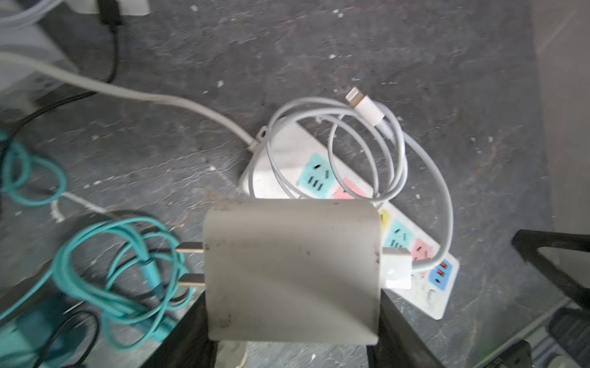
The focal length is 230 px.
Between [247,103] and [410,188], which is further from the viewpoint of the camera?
[410,188]

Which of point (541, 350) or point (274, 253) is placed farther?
point (541, 350)

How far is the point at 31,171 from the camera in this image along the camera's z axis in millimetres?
172

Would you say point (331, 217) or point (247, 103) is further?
point (247, 103)

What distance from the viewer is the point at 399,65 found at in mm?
309

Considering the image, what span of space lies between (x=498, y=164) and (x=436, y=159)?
154 millimetres

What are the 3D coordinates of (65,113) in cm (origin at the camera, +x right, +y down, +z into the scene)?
(-18.2, -5.2, 17.8)

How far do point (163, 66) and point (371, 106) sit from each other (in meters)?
0.19

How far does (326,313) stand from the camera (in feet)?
0.25

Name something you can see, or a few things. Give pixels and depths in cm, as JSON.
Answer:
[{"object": "white plug", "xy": [292, 270], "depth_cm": 7.5}]

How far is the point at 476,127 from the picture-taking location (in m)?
0.37

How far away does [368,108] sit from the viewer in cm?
13.3

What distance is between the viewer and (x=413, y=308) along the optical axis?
32.5 cm

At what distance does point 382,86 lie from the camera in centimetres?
29.8

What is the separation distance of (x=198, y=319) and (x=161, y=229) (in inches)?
6.05

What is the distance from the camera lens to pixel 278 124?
0.709 ft

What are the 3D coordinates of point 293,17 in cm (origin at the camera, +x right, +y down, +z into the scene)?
(-0.1, -17.5, 24.9)

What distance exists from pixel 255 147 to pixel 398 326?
0.607 ft
